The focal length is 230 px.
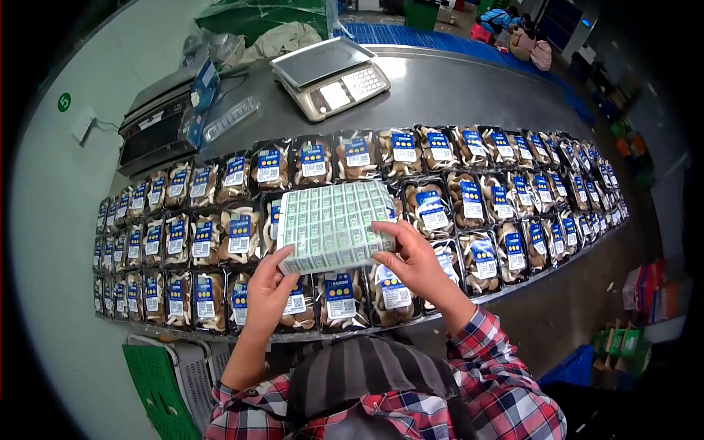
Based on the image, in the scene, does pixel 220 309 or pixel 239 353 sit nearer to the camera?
pixel 239 353

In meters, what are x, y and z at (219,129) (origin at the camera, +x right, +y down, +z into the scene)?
(-0.508, -0.336, 0.675)

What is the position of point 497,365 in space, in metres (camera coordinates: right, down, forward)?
(0.204, 0.210, 0.229)

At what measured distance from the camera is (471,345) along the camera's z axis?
27.3cm

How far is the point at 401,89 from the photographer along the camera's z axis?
74.6 cm

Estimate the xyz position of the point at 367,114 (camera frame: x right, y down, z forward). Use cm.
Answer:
(3.8, -35.0, 68.9)

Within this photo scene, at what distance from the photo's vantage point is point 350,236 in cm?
31.4

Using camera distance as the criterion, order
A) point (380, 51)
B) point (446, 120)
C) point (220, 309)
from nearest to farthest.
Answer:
1. point (220, 309)
2. point (446, 120)
3. point (380, 51)

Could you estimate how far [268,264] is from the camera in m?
0.29

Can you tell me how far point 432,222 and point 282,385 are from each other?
45.7 cm

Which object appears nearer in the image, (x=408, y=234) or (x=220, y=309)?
(x=408, y=234)

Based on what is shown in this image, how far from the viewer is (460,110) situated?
68.9 centimetres

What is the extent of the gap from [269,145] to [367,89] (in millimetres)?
387

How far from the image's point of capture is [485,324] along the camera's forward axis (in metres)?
0.27

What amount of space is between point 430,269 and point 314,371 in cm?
19.8

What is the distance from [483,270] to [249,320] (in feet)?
1.64

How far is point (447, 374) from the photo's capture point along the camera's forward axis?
0.21m

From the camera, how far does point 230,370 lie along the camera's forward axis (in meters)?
0.25

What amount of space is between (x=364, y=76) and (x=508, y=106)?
658 millimetres

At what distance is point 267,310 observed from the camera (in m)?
0.28

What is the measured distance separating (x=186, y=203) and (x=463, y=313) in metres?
0.75

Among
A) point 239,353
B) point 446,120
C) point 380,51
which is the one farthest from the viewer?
point 380,51
